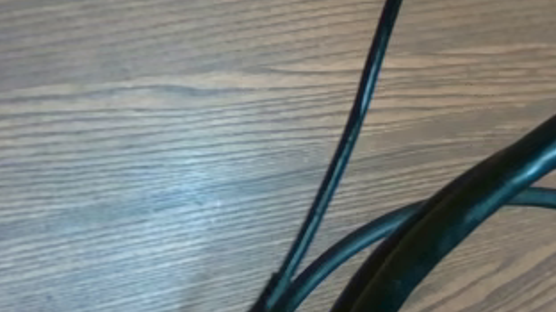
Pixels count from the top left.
Q: How much extra depth does pixel [212, 57] have over pixel [43, 307]? Round it.
A: 0.08 meters
Q: Range to pixel [476, 250]? Round it.
A: 0.39 meters
Q: Pixel [498, 271] — depth? Round it.
A: 0.39 meters
Q: Estimate the real-world distance between pixel [476, 250] and pixel [157, 109]. Round it.
A: 0.23 meters
Q: closer to camera: pixel [330, 11] or pixel [157, 109]?
A: pixel [157, 109]
Q: How much distance separates the camera from pixel [104, 170]? Round it.
A: 0.33 meters
Q: What distance is there between pixel [498, 271] and pixel [43, 307]? Round it.
A: 0.28 meters
